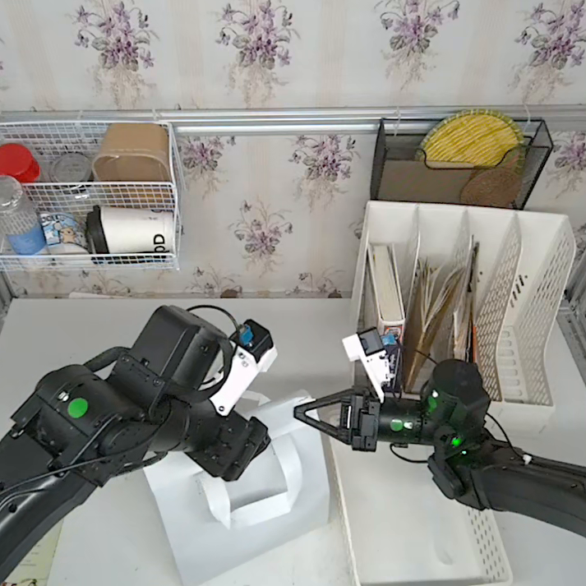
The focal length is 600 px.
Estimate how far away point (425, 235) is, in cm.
100.9
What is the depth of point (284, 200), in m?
1.112
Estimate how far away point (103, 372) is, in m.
0.500
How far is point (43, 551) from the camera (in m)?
0.890
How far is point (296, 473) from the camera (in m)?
0.736
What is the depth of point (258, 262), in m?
1.212
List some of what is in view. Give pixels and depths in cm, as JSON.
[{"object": "red lidded jar", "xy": [9, 159], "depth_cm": 93.2}, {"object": "white plastic file organizer", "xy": [491, 285], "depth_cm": 107.9}, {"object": "white black paper cup", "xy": [108, 230], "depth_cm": 92.8}, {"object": "clear plastic water bottle", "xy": [17, 219], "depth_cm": 93.2}, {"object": "brown cardboard box", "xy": [128, 152], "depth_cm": 88.8}, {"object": "purple white spine book", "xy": [385, 279], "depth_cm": 90.8}]
